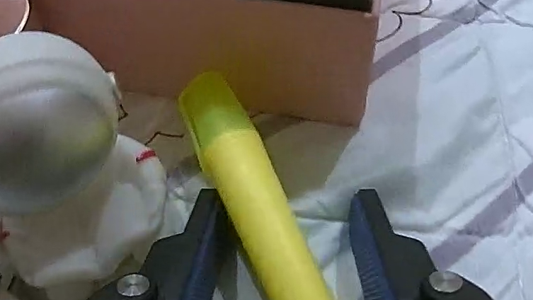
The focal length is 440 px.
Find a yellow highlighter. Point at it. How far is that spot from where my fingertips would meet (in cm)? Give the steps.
Where the fingertips would meet: at (288, 214), depth: about 12.9 cm
Yellow highlighter: at (228, 144), depth: about 11.4 cm
Forward = object depth - fingertip depth = 11.4 - 12.9 = -1.5 cm
Right of the fingertips: about -1.6 cm
Down from the fingertips: about -2.3 cm
Straight-line distance = sqrt(forward^2 + right^2 + down^2) = sqrt((-1.5)^2 + (-1.6)^2 + (-2.3)^2) = 3.2 cm
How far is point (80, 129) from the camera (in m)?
0.083
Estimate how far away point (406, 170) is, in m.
0.127
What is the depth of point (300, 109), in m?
0.138
